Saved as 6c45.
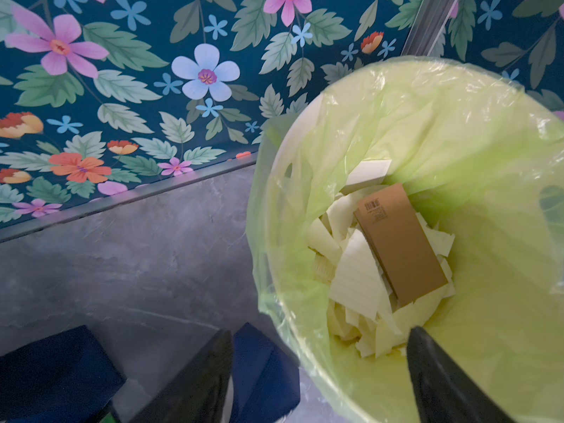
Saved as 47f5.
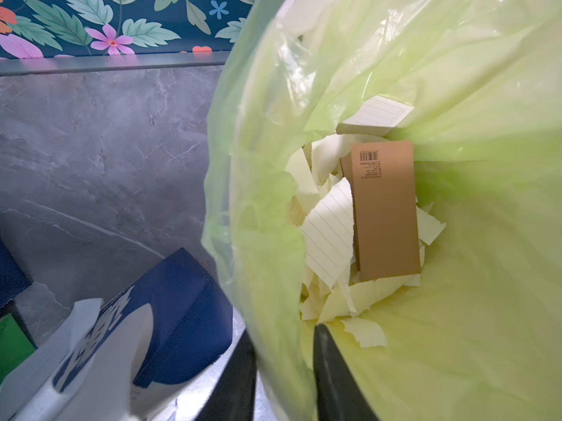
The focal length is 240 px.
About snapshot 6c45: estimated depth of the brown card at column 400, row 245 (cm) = 29.1
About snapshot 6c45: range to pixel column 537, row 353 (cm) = 16.0
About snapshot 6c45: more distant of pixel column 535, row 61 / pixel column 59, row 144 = pixel column 59, row 144
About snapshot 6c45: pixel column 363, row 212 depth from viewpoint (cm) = 31.3
